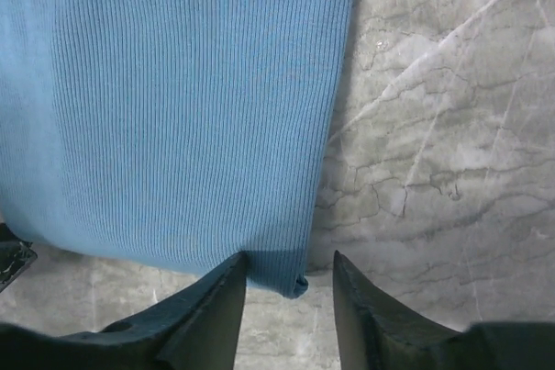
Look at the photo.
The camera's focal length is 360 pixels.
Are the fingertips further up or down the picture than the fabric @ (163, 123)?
down
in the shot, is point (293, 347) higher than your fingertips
no
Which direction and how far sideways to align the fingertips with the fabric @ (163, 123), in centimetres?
left 5.0 centimeters
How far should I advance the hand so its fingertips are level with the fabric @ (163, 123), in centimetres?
4.1 centimeters
